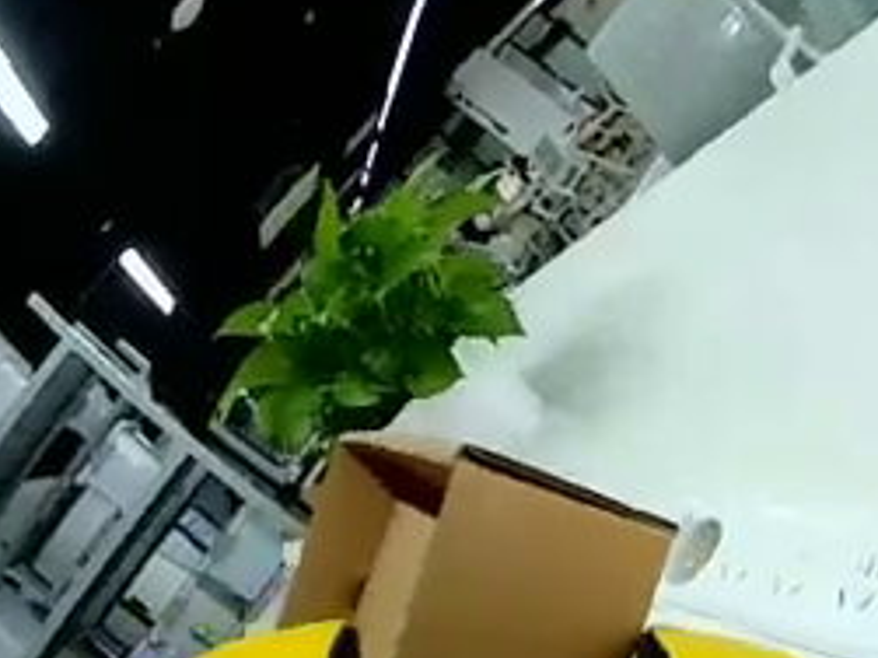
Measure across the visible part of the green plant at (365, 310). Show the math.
Physical size: about 22.3 cm
Edge pixels: (322, 191), (400, 405)
Size in the image = sqrt((400 - 322)^2 + (405 - 191)^2) = 228 px
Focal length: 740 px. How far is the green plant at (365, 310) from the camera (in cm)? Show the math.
Depth = focal length * physical size / size in the image = 740 * 22.3 / 228 = 72.4 cm
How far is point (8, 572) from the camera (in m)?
3.249
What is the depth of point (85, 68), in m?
2.832
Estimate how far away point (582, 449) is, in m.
0.621
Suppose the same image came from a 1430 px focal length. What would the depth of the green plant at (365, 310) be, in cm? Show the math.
Depth = focal length * physical size / size in the image = 1430 * 22.3 / 228 = 139.9 cm
